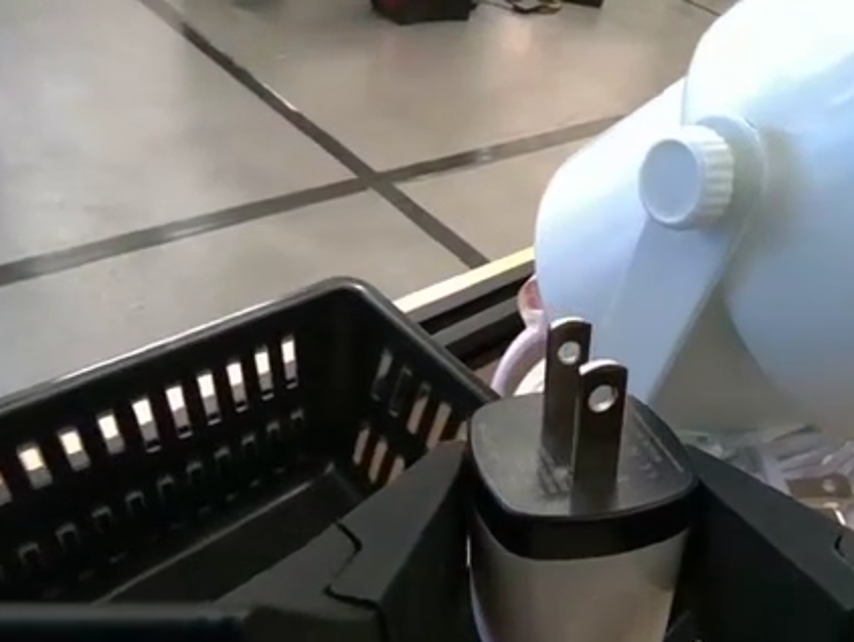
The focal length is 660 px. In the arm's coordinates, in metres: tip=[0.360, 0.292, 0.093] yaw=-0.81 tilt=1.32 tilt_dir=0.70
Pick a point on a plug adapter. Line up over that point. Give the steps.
Plug adapter: at (585, 478)
Spot straight below the gripper: (566, 484)
Error right in the image: about -0.002 m
Error up in the image: about -0.014 m
Image right, in the arm's axes = (cos(yaw), sin(yaw)) = (cos(-0.81), sin(-0.81)) = (0.689, -0.724)
Image up, in the arm's axes = (-sin(yaw), cos(yaw)) = (0.724, 0.689)
Move = error right * image right + error up * image up = -0.002 * (0.689, -0.724) + (-0.014) * (0.724, 0.689) = (-0.012, -0.008) m
Goal = tip + move = (0.360, 0.292) + (-0.012, -0.008) = (0.348, 0.284) m
Distance to move = sqrt((-0.012)^2 + (-0.008)^2) = 0.014 m
Lined up to begin with (within 0.02 m)? 0.014 < 0.02, so yes
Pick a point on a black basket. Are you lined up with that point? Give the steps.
Black basket: at (336, 381)
Spot straight below the gripper: (566, 484)
Error right in the image: about -0.048 m
Error up in the image: about 0.064 m
Image right, in the arm's axes = (cos(yaw), sin(yaw)) = (cos(-0.81), sin(-0.81)) = (0.689, -0.724)
Image up, in the arm's axes = (-sin(yaw), cos(yaw)) = (0.724, 0.689)
Move = error right * image right + error up * image up = -0.048 * (0.689, -0.724) + 0.064 * (0.724, 0.689) = (0.013, 0.079) m
Goal = tip + move = (0.360, 0.292) + (0.013, 0.079) = (0.373, 0.371) m
Distance to move = sqrt(0.013^2 + 0.079^2) = 0.080 m
Lined up (within 0.02 m)? 0.080 >= 0.02, so no
